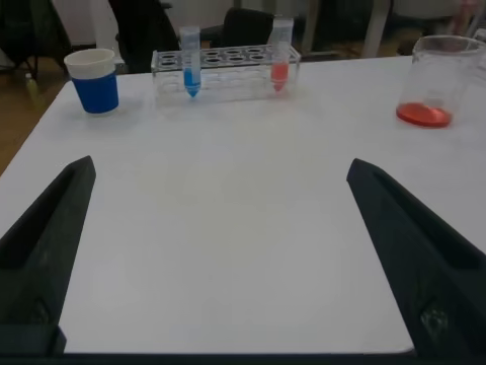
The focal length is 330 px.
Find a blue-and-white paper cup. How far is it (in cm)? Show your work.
Position in the image: (90, 62)
Edges: (88, 50), (94, 114)
Span in pixels = √((94 - 88)² + (114 - 50)²) = 64 px
True span ≈ 10.3 cm
Distance = focal length × true span / span in pixels = 330 × 10.3 / 64 = 53.1 cm
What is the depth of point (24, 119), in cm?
214.1
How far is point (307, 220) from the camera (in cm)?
33.9
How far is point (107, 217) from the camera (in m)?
0.355
